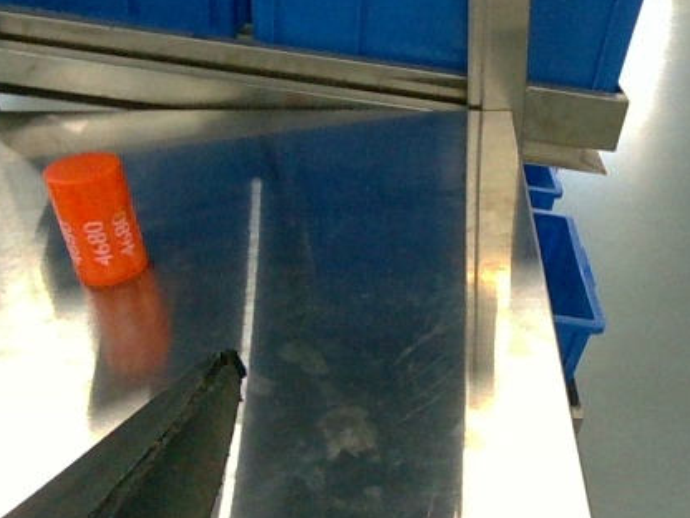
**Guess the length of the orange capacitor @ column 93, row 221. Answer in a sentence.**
It's about 9 cm long.

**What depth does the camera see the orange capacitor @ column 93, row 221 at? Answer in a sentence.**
Its depth is about 44 cm.

